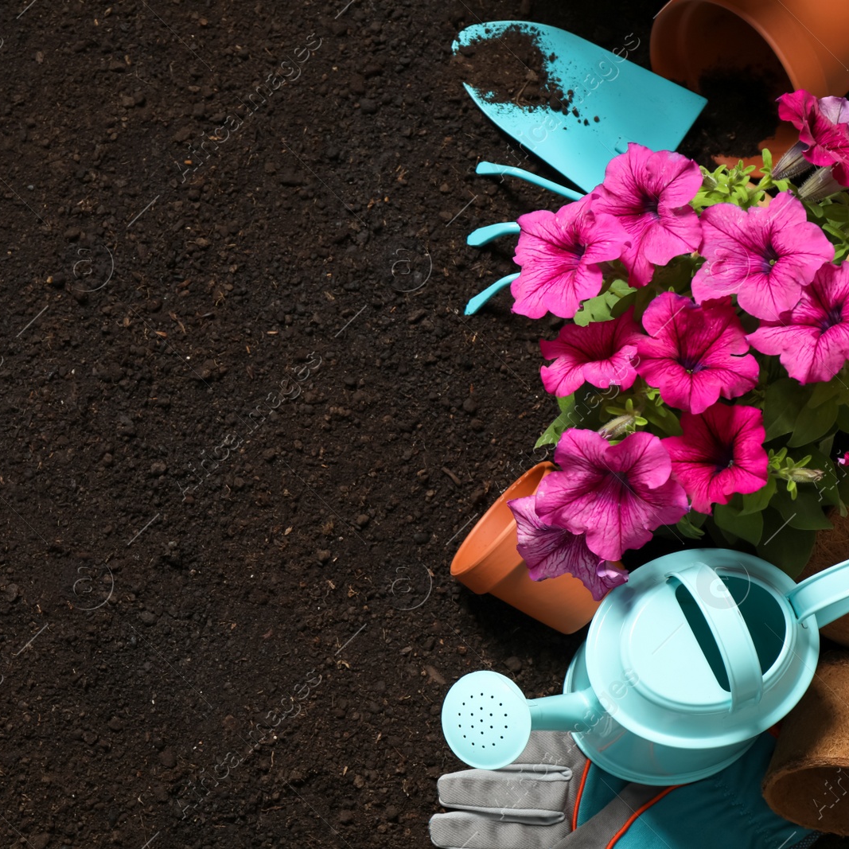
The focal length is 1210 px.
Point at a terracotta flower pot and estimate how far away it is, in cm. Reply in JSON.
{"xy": [511, 569], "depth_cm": 80.4}
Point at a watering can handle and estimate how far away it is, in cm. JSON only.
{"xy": [726, 632], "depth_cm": 60.9}
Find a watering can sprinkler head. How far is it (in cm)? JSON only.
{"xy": [506, 718], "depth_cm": 65.5}
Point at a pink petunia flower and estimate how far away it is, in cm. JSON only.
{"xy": [610, 490], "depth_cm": 58.2}
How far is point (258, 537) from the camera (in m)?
0.88
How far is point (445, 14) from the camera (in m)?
0.90
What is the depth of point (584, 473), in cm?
58.4
